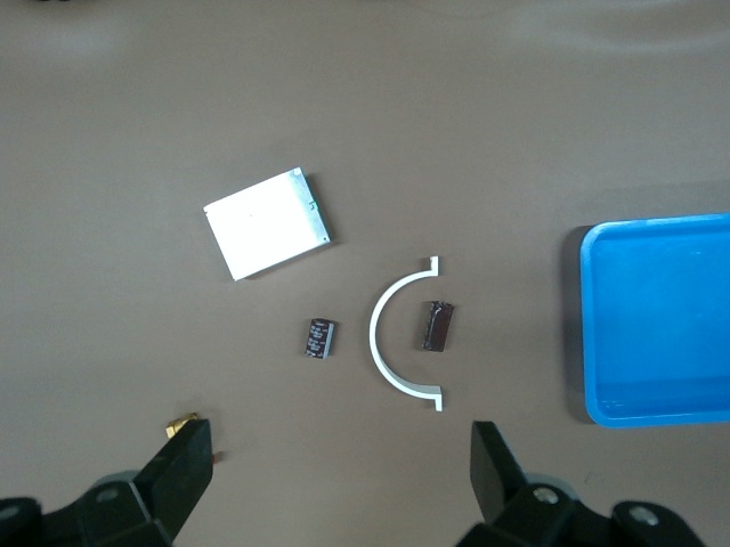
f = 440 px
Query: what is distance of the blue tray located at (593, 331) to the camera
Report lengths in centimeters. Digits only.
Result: 55.2
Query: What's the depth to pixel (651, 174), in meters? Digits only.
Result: 0.568
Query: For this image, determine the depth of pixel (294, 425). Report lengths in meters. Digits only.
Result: 0.599
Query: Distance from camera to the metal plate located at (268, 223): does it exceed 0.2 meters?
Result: yes
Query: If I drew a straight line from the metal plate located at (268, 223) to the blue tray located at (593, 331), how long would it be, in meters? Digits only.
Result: 0.427
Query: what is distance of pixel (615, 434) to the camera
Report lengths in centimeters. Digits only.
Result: 59.4
